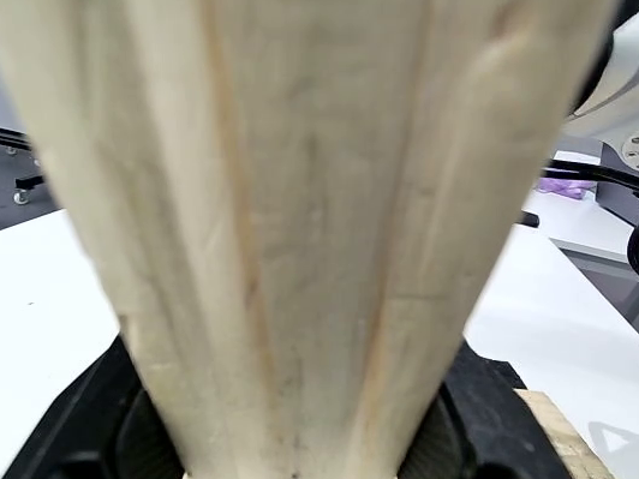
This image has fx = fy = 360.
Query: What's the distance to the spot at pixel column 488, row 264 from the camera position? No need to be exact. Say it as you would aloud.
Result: six centimetres
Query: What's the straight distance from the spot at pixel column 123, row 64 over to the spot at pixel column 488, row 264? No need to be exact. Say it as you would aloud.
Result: six centimetres
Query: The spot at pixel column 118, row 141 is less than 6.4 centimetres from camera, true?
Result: yep
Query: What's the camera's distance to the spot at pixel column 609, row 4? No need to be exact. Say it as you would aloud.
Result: seven centimetres
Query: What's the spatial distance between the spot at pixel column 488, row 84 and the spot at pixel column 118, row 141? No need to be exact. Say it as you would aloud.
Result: six centimetres
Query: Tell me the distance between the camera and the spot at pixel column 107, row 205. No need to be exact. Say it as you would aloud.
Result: five centimetres
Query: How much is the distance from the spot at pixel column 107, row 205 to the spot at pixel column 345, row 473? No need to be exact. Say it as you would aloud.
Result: six centimetres
